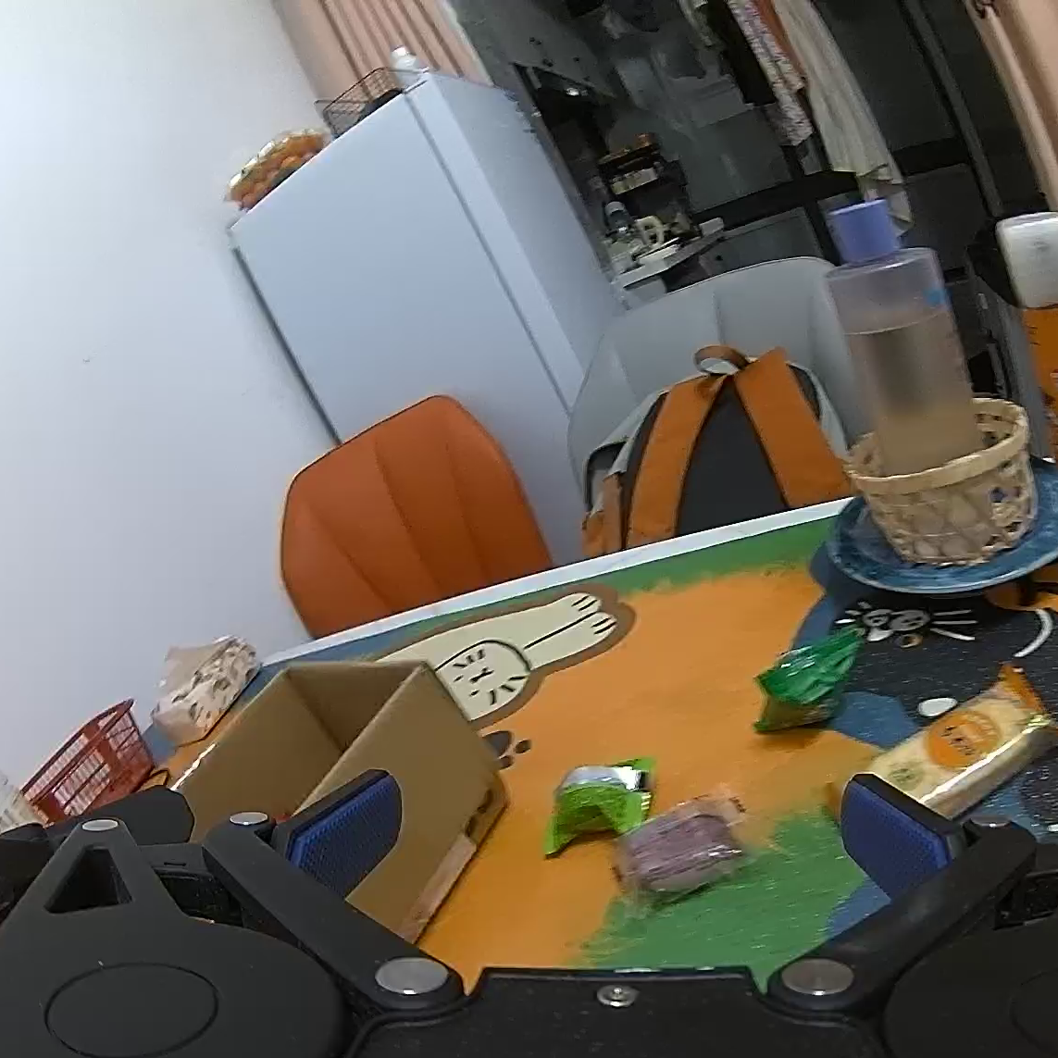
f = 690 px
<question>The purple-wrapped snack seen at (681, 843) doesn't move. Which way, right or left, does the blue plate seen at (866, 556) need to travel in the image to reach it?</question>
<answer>left</answer>
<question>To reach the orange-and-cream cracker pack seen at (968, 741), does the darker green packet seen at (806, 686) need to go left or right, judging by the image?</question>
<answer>right</answer>
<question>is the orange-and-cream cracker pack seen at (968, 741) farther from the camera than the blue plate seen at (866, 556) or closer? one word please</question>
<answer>closer</answer>
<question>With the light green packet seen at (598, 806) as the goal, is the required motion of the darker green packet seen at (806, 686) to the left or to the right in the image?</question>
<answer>left</answer>
